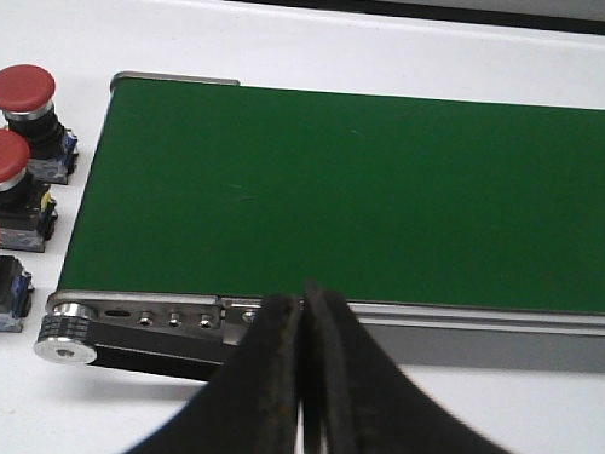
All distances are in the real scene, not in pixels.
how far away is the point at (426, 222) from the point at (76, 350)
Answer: 0.188 m
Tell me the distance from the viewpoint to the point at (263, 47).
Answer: 0.501 m
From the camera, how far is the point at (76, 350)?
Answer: 0.274 m
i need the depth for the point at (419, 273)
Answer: 0.307 m
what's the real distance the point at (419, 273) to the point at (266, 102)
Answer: 0.144 m
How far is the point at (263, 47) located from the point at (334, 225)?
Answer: 0.242 m
